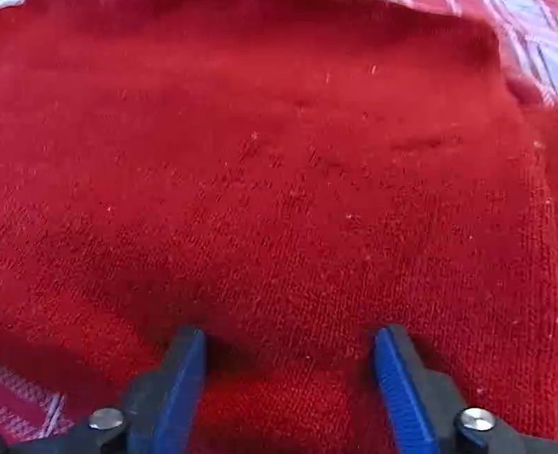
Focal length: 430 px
Input: I need the actual distance from the point at 533,172 to the point at 334,221, not the on-screen one.
1) 0.079 m
2) 0.055 m
3) 0.038 m
Output: 1
Input: What distance separates the point at 441,326 from the camera?
1) 0.117 m
2) 0.222 m
Output: 1
Input: Work out how far the point at 253,31 is from the camera's viewpoint.
1) 0.230 m
2) 0.108 m
3) 0.158 m
Output: 1
